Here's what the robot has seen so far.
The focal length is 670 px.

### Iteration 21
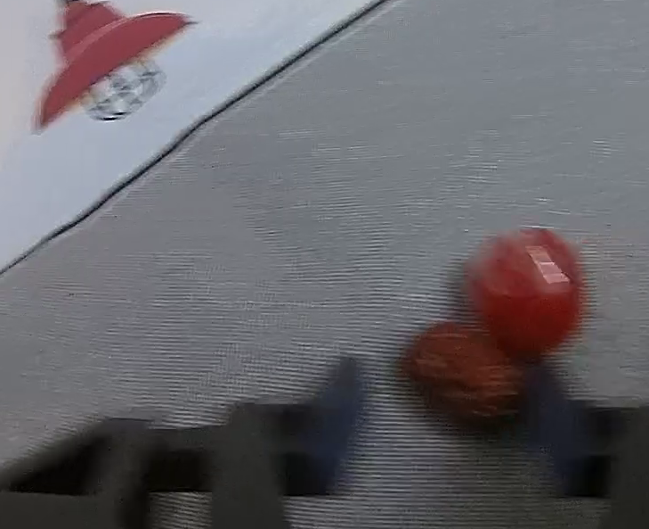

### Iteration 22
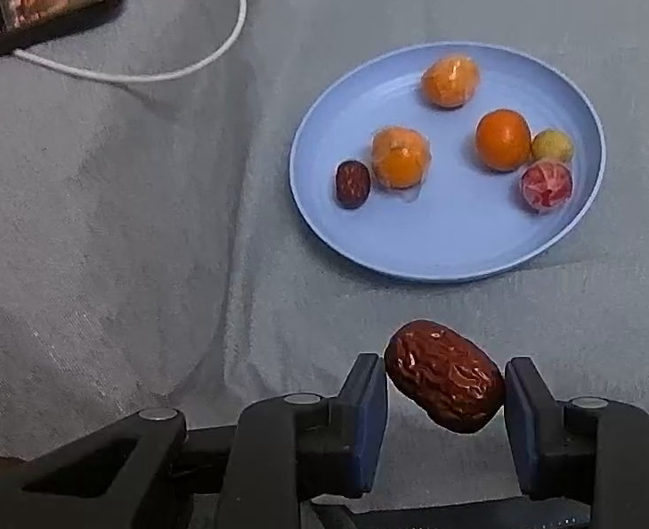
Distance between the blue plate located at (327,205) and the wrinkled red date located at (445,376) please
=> Roughly 29.4 cm
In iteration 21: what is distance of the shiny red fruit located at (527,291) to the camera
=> Roughly 15.4 cm
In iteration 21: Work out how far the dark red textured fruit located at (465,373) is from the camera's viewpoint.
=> Roughly 15.5 cm
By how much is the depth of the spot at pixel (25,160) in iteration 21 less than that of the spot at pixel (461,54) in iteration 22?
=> 20.3 cm
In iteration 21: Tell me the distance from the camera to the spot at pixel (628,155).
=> Roughly 18.8 cm
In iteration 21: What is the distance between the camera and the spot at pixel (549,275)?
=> Roughly 15.4 cm
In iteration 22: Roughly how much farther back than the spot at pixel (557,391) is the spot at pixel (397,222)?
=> Roughly 7.8 cm
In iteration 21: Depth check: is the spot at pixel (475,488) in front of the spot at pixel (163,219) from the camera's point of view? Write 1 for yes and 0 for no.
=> 1
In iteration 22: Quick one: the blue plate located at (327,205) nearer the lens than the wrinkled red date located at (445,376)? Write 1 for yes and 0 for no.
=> 0
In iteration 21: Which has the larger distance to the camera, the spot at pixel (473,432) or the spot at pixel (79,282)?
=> The spot at pixel (79,282)
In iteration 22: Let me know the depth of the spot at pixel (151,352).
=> Roughly 30.6 cm
